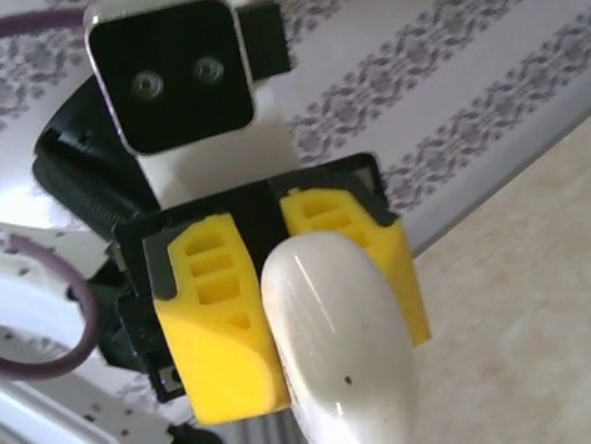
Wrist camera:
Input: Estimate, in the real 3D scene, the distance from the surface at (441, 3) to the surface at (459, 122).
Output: 15.2 centimeters
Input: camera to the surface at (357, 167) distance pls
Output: 21.2 centimeters
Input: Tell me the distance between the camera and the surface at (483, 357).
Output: 53.5 centimeters
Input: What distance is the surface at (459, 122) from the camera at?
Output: 78.5 centimeters
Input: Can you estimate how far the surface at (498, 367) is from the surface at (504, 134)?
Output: 39.8 centimeters
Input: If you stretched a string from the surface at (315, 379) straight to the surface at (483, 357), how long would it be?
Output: 47.9 centimeters
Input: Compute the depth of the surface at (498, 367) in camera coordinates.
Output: 51.1 centimeters
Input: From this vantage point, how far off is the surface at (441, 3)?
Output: 74.1 centimeters
